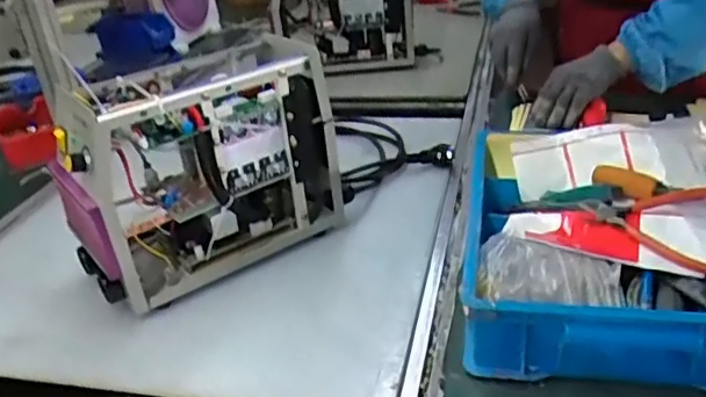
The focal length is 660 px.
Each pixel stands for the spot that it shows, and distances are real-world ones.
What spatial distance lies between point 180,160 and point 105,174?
0.186m

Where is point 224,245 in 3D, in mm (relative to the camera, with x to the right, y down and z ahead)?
(-157, 58, 812)

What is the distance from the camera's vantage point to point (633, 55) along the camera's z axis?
104.7 cm

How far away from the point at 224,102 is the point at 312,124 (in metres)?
0.111

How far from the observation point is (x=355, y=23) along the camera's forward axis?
1.392 meters

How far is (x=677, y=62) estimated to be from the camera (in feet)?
3.574

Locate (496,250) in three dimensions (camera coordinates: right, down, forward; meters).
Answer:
(0.133, 0.048, 0.614)

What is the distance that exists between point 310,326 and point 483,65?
79.4cm

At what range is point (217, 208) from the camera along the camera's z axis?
773mm

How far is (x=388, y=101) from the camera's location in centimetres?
142.7

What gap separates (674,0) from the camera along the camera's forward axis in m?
1.100

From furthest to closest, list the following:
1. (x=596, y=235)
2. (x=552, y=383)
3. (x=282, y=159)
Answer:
1. (x=282, y=159)
2. (x=596, y=235)
3. (x=552, y=383)

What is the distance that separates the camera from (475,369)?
0.601 meters

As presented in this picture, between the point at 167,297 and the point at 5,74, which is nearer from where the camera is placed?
the point at 167,297

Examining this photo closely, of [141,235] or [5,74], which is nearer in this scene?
[141,235]

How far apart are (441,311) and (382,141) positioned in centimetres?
44.8

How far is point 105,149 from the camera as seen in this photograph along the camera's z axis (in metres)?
0.653

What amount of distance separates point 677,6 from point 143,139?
2.917ft

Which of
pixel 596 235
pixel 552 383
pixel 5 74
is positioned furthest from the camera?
pixel 5 74

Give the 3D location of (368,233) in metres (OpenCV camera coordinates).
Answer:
(0.020, 0.046, 0.865)

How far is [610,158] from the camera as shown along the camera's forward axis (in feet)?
2.591

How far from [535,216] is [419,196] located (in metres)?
0.251

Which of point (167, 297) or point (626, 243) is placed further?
point (167, 297)
